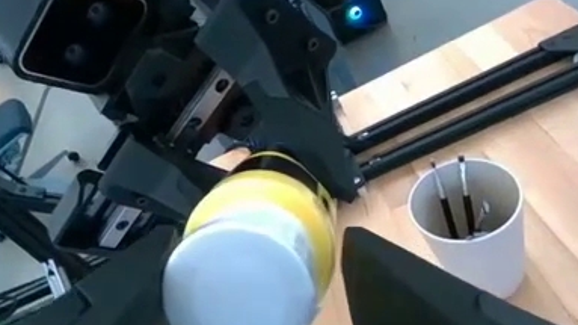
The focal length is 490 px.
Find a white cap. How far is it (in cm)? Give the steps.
Position in the image: (240, 278)
Endpoints: (163, 299), (314, 280)
Size in pixels = √((314 - 163)² + (299 - 280)²) = 152 px
Real size ≈ 2.6 cm
Depth = focal length × real size / size in pixels = 490 × 2.6 / 152 = 8.4 cm
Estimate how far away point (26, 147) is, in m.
3.465
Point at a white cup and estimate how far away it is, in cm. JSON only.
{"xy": [482, 259], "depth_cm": 38.9}
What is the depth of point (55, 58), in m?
0.181
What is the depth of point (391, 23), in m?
2.338
